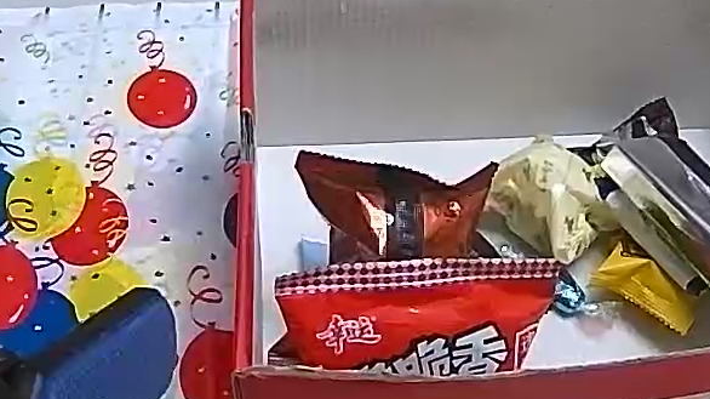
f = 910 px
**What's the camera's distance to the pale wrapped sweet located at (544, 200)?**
418 millimeters.

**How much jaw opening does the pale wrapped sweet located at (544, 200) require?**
56 millimeters.

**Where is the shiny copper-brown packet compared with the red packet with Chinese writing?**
The copper-brown packet is just behind the red packet, inside the box.

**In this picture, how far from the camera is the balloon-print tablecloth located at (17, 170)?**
447 millimeters.

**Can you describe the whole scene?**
An open box with red edges and a white inside holds several wrapped snacks in red, copper-brown, pale yellow, bright yellow and other colors. To its left is a white cloth printed with colorful balloons and curly ribbons. A dark blue and black object, possibly part of a gripper, shows in the lower left corner.

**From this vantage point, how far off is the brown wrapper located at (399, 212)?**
352 millimeters.

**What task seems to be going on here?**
Picking or placing packaged snacks in a box

